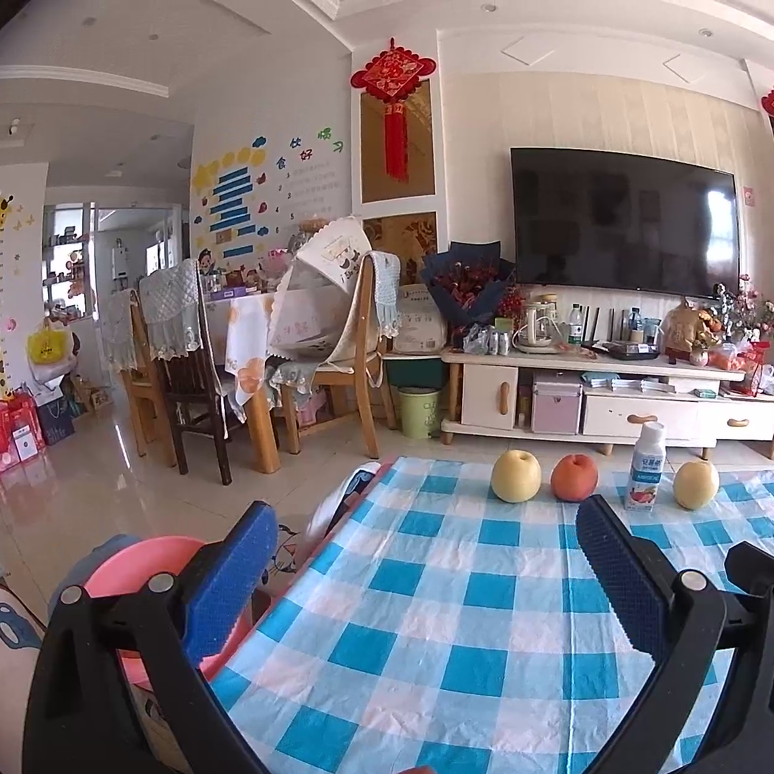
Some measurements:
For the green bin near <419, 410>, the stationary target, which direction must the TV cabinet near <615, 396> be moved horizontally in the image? left
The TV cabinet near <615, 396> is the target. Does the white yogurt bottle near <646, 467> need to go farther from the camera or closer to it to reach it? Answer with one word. farther
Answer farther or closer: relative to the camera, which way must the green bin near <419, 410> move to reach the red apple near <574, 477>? closer
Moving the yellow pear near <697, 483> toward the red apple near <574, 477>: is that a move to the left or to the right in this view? left
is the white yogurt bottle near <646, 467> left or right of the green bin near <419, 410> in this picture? right
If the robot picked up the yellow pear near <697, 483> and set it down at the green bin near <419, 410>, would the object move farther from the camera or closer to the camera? farther
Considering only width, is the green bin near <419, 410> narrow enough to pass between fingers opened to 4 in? no
